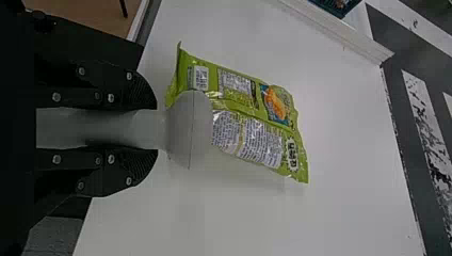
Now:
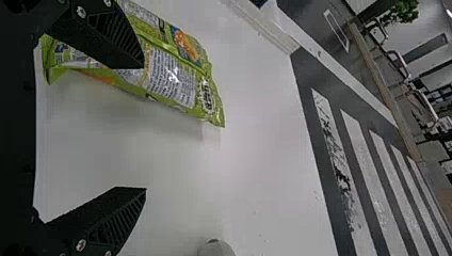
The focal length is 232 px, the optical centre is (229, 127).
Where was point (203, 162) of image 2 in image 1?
[295, 212]
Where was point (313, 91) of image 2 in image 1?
[405, 73]
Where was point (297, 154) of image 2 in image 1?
[389, 188]
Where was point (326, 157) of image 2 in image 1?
[420, 153]
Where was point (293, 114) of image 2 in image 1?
[385, 140]
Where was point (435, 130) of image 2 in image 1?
out of view
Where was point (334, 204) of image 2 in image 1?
[427, 208]
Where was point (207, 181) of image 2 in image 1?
[299, 231]
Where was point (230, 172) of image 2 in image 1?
[320, 219]
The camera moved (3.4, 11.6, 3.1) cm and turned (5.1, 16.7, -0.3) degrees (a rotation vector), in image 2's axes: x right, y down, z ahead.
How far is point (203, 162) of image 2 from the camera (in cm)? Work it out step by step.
Match in image 1: (295, 212)
Lens distortion: small
Without the rotation = (295, 212) rotated by (-5.1, -16.7, 0.3) degrees = (226, 233)
Shift in y = 233 - 162 = 71 px
Pixels from centre = 233 - 127 = 106 px
Depth = (focal length × move down - pixels from centre × move ahead) / shift = (232 × 11.6 - 106 × 3.1) / 71 = (2691.2 - 328.6) / 71 = 2362.6 / 71 = 33.3 cm
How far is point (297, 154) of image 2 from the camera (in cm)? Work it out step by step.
Match in image 1: (389, 188)
Lens distortion: small
Without the rotation = (389, 188) rotated by (-5.1, -16.7, 0.3) degrees = (306, 201)
Shift in y = 201 - 154 = 47 px
Pixels from centre = 201 - 127 = 74 px
Depth = (focal length × move down - pixels from centre × move ahead) / shift = (232 × 11.6 - 74 × 3.1) / 47 = (2691.2 - 229.4) / 47 = 2461.8 / 47 = 52.4 cm
